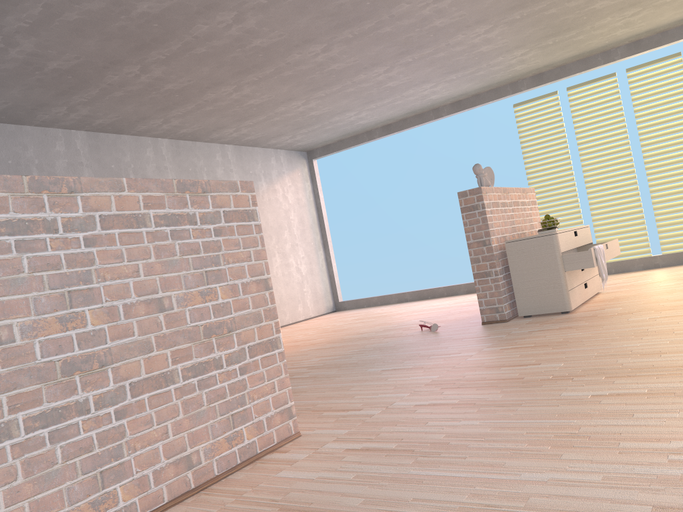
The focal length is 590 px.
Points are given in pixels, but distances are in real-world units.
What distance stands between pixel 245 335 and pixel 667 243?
226 inches

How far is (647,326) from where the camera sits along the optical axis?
333 cm

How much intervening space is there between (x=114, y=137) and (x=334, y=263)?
3821 millimetres

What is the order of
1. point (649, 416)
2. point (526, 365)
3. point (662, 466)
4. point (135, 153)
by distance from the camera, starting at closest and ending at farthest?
point (662, 466)
point (649, 416)
point (526, 365)
point (135, 153)

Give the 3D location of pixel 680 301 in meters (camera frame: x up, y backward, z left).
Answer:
(-0.30, -4.00, -2.29)

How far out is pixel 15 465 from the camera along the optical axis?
151 centimetres

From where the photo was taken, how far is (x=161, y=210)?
2014 mm

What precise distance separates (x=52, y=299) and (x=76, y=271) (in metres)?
0.11

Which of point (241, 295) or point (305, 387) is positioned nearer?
point (241, 295)

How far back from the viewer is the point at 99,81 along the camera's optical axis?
475 cm

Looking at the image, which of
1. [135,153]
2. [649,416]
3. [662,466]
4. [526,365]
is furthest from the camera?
[135,153]

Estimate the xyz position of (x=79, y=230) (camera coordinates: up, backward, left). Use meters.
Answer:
(0.08, -1.76, 0.78)

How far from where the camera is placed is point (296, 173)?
872 cm

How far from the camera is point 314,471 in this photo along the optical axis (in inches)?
76.6

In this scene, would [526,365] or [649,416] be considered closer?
[649,416]

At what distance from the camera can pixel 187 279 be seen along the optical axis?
206cm

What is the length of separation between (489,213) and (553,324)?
1024 mm

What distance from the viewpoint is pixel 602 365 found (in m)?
2.63

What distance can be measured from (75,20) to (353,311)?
18.3 ft

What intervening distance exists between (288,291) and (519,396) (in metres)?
5.93

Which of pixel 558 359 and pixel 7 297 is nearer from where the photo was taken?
pixel 7 297

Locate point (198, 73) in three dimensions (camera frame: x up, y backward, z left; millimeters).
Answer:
(1538, -4970, 1202)

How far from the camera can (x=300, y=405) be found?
2.96 m
